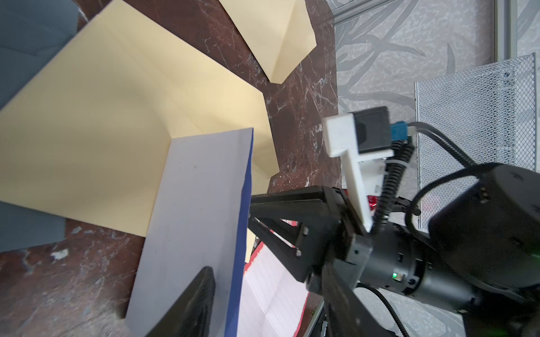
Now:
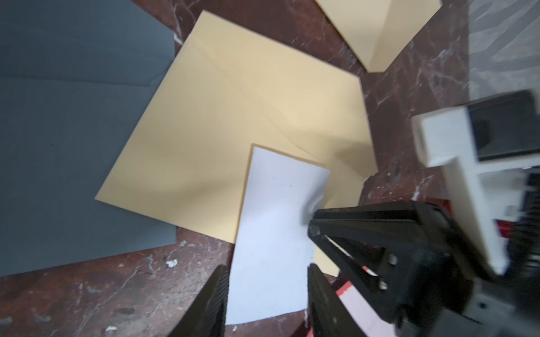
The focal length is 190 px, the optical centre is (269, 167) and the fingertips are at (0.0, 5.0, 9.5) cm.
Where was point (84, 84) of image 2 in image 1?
out of view
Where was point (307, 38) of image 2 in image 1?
[218, 41]
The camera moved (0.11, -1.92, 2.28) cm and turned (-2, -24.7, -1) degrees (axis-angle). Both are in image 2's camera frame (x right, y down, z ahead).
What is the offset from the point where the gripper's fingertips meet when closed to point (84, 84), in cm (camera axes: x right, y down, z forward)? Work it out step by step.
In image 1: out of view, so can't triangulate
Depth by eye ≈ 10.0 cm
Right of the camera ≈ -9.7 cm
Down from the camera ≈ -4.1 cm
From the fingertips = (right, down, depth) - fingertips = (-9.7, -4.1, 10.0) - (0.0, 5.0, 9.5) = (-9.7, -9.1, 0.5) cm
Is that point where the fingertips would close? no
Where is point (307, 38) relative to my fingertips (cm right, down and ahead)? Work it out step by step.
In image 1: (218, 41)
Lens distortion: small
Without the rotation = (218, 41) rotated by (2, 24.7, 1) degrees = (303, 33)
Disparity in y = 33 - 38 = -5 px, too small to triangulate
Depth by eye ≈ 18.0 cm
Right of the camera ≈ 3.6 cm
Down from the camera ≈ -11.5 cm
From the fingertips = (right, down, depth) - fingertips = (3.6, -11.5, 18.0) - (0.0, 5.0, 9.5) = (3.6, -16.5, 8.5) cm
Is that point where the fingertips would close? no
